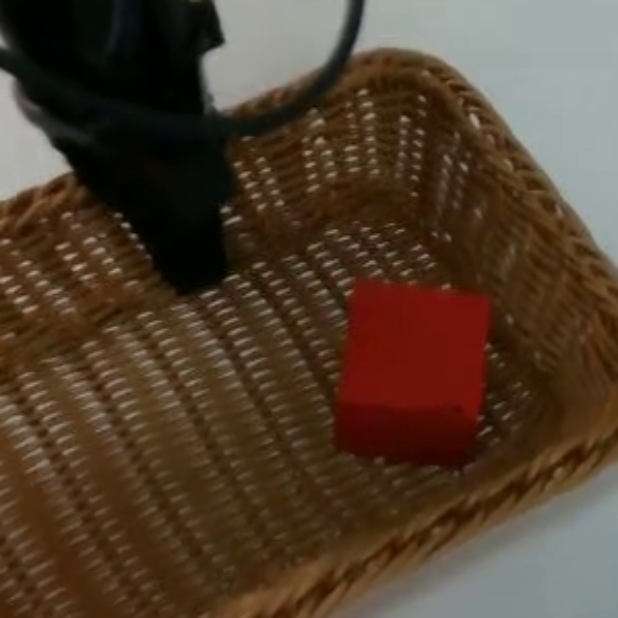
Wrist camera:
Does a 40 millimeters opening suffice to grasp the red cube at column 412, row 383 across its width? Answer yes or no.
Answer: no
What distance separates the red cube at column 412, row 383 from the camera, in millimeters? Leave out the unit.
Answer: 481
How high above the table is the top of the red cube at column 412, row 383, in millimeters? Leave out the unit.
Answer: 68
